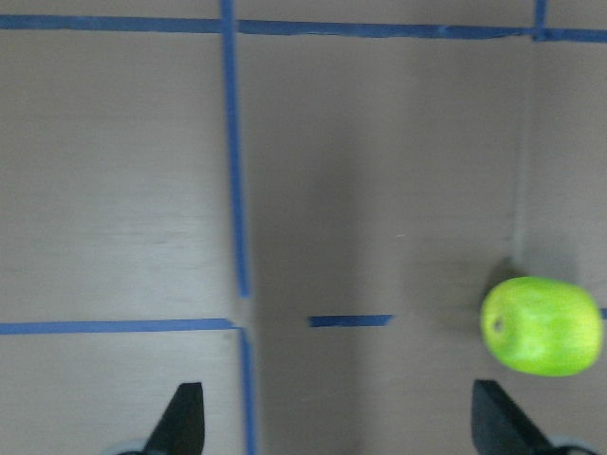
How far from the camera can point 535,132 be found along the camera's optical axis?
361 mm

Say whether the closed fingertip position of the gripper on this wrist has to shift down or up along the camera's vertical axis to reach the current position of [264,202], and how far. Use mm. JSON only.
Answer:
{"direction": "up", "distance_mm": 78}

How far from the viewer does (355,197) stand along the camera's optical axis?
0.361m

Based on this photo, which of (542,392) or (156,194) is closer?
(156,194)

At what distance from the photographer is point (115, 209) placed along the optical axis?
0.350 metres

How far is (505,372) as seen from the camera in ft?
1.311

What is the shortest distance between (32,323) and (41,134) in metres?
0.156

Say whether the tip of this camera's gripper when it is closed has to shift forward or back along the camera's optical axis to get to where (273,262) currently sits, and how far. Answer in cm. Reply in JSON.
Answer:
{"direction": "forward", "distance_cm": 20.6}

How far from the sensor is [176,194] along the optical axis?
0.351 metres

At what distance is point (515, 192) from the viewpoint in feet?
1.211

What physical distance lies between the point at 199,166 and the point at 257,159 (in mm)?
46

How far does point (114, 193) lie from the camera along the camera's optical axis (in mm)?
348

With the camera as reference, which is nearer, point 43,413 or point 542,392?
point 43,413

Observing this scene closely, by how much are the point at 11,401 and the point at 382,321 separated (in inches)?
12.83

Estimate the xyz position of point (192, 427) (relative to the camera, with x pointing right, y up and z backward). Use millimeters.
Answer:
(-35, -60, -131)

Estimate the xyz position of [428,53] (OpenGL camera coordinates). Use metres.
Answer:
(0.095, 0.136, -0.344)

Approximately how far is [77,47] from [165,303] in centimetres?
20.9

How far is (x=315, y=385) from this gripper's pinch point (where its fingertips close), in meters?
0.243

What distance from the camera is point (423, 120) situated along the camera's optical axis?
1.158 ft

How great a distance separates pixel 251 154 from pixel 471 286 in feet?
0.721

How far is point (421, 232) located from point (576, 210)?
136mm

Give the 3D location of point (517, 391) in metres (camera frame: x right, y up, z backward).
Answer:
(0.193, -0.151, -0.404)

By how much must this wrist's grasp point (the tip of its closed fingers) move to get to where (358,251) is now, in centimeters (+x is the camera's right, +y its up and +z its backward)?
(3.1, 3.8, -20.9)

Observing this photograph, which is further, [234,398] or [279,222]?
[234,398]

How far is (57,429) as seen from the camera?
38.1 centimetres

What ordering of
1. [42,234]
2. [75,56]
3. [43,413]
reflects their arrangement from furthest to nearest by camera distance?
[43,413], [42,234], [75,56]

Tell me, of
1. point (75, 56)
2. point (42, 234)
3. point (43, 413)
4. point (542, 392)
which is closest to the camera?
point (75, 56)
